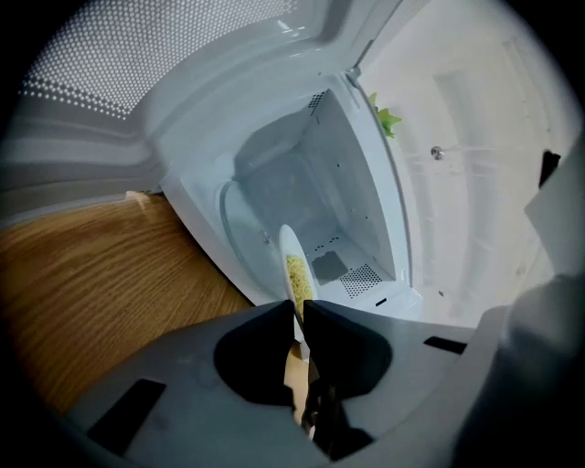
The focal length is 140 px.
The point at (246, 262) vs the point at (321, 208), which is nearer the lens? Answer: point at (246, 262)
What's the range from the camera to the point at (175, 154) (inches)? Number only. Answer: 3.4
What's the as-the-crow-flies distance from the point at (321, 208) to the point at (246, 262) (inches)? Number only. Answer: 11.7
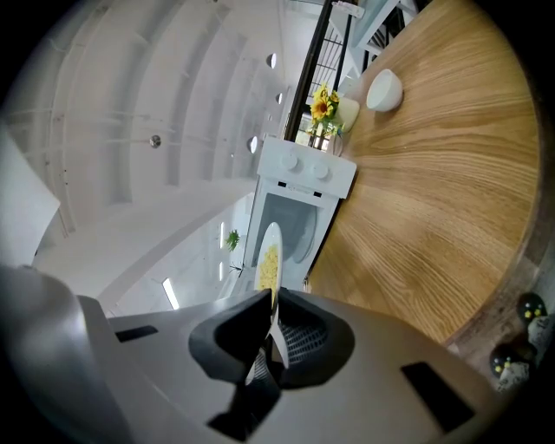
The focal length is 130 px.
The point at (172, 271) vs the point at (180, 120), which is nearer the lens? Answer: point at (180, 120)
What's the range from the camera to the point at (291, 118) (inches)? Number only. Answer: 26.6
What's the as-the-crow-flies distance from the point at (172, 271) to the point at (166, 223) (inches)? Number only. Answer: 84.9
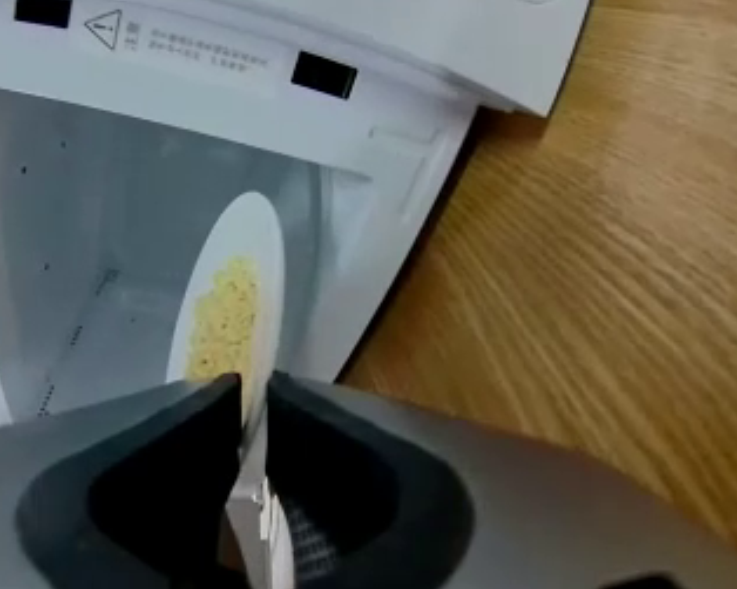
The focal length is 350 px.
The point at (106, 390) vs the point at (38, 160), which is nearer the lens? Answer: point at (38, 160)
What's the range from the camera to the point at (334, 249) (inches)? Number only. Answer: 6.6
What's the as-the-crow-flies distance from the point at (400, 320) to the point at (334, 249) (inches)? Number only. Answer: 2.3
